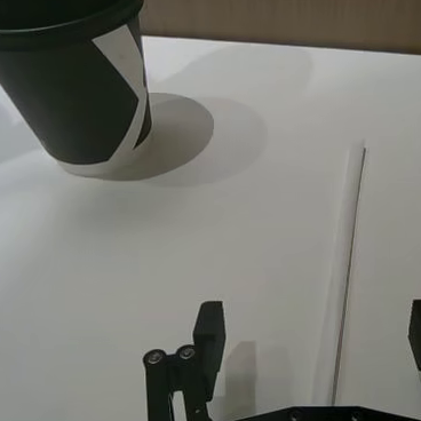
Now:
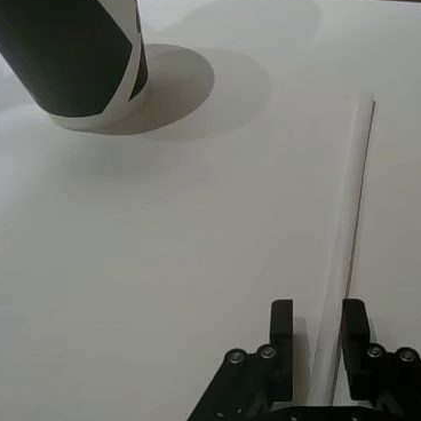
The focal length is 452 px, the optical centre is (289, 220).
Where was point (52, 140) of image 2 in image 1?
[60, 186]
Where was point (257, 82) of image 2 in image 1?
[255, 130]
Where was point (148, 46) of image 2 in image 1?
[151, 97]
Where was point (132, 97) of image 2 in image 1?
[137, 145]
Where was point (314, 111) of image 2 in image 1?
[309, 157]
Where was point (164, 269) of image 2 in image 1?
[169, 311]
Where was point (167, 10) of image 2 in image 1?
[169, 61]
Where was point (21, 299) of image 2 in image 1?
[31, 342]
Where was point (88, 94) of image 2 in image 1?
[97, 144]
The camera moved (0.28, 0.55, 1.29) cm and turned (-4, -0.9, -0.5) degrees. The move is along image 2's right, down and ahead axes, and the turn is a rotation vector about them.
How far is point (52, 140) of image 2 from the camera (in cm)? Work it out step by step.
Match in image 1: (60, 186)
Lens distortion: small
With the camera's turn undone = (60, 186) rotated by (4, 0.9, 0.5) degrees = (68, 152)
Shift in x = 68 - 52 = 16 px
Pixels from centre = 68 - 289 = -221 px
Depth = (focal length * move right - pixels from centre * move ahead) / shift = (452 * 0.28 - (-221) * 1.29) / 16 = (126.56 - (-285.09)) / 16 = 411.65 / 16 = 25.7 cm
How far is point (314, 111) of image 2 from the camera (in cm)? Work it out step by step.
Match in image 1: (309, 157)
Lens distortion: small
With the camera's turn undone = (309, 157) rotated by (4, 0.9, 0.5) degrees = (317, 125)
Shift in y = 125 - 111 = 14 px
Pixels from centre = 125 - 220 = -95 px
Depth = (focal length * move down - pixels from centre * move ahead) / shift = (452 * 0.55 - (-95) * 1.29) / 14 = (248.6 - (-122.55)) / 14 = 371.15 / 14 = 26.5 cm
